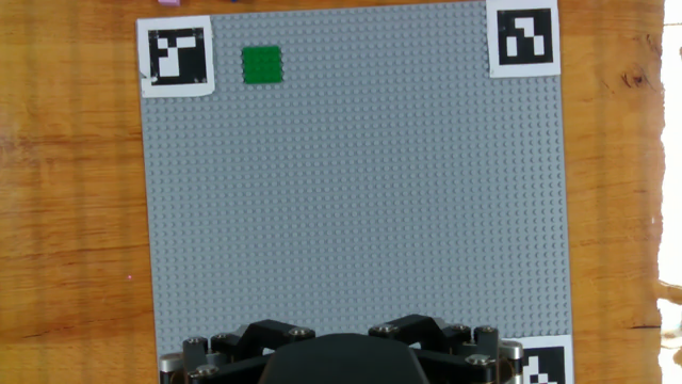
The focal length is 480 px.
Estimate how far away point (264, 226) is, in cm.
44.2
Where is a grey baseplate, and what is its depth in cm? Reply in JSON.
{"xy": [356, 191], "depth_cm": 44.2}
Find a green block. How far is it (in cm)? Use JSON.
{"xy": [261, 58], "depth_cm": 43.7}
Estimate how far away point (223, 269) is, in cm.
44.2
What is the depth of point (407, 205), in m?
0.44
